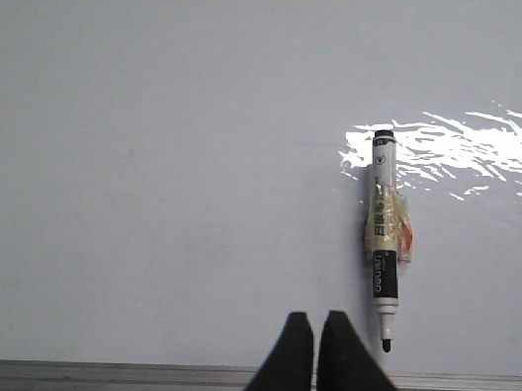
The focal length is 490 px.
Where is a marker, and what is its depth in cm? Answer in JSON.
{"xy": [383, 191], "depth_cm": 30.2}
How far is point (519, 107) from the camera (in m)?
0.36
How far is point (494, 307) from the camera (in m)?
0.30
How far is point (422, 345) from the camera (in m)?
0.29
